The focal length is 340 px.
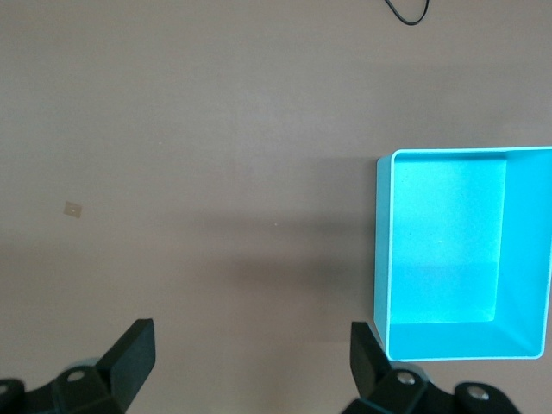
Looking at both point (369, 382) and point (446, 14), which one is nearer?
point (369, 382)

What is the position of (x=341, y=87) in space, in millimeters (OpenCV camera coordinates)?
(104, -200, 550)

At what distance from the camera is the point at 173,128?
559mm

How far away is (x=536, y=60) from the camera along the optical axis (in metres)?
0.543

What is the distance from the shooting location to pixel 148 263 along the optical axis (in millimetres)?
590

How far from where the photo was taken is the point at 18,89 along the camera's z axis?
551 millimetres

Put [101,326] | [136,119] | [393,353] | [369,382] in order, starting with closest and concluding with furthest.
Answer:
[369,382], [393,353], [136,119], [101,326]

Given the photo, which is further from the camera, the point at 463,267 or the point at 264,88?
the point at 463,267

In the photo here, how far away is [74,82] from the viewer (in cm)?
54.9

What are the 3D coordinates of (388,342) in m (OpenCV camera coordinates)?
(0.168, 0.204, 0.504)

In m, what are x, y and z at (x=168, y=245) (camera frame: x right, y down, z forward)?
(-0.192, 0.065, 0.586)

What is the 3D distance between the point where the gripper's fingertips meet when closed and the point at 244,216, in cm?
42.0

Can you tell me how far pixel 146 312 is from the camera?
602 mm

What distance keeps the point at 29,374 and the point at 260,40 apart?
73.4cm

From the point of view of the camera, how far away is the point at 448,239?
58.2 centimetres

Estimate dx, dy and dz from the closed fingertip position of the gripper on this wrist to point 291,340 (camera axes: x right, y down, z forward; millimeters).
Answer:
(35, 182, 445)

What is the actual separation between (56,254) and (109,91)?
0.300 m

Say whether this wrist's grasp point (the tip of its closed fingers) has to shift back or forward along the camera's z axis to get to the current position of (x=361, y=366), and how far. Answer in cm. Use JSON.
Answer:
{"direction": "back", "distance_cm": 3.7}

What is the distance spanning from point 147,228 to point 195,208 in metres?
0.092

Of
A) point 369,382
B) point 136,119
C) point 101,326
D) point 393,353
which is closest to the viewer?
point 369,382

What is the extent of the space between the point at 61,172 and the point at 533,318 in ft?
2.648

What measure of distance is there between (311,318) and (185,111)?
1.390 ft

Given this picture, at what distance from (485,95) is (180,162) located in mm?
522

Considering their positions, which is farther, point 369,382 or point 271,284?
point 271,284

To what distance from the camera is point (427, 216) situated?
577 millimetres

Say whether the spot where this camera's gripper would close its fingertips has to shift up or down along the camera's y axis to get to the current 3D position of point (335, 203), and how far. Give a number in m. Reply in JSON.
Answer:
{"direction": "up", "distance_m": 0.067}

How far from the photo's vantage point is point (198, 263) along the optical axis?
59.0 cm
